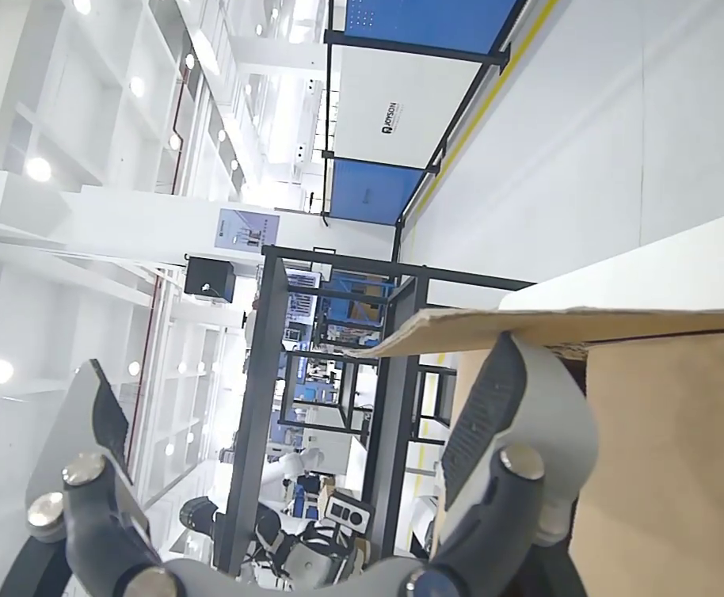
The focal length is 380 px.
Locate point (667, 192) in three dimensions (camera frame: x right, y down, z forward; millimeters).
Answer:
(828, -287, 1120)

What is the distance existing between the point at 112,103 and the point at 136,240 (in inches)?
70.25

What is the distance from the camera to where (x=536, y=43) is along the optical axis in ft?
6.663

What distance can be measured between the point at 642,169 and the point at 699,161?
197 millimetres

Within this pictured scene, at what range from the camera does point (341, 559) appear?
0.440 meters

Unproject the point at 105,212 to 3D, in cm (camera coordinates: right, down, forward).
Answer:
(-265.0, -87.8, 367.0)

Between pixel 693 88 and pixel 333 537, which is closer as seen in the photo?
pixel 333 537

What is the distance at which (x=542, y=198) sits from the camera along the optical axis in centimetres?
175.2

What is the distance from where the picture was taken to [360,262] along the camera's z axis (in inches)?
31.87

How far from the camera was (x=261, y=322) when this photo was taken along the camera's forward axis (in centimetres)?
81.5

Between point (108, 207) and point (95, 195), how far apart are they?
185mm

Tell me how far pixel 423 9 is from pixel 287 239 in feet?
7.601

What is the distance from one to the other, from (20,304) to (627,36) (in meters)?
4.901

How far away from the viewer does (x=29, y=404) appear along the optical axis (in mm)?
3490

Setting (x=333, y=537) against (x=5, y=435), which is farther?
(x=5, y=435)

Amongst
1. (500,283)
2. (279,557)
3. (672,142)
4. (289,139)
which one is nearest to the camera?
(279,557)

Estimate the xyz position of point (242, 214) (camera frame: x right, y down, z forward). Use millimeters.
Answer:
(-1201, -814, 3741)

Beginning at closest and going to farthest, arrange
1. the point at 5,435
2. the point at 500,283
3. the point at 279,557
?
the point at 279,557
the point at 500,283
the point at 5,435

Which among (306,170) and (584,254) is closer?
(584,254)

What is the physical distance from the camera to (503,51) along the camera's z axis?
2.338 metres

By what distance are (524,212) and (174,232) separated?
3229 mm

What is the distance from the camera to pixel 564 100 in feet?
5.582

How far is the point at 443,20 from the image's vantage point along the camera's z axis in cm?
215.6
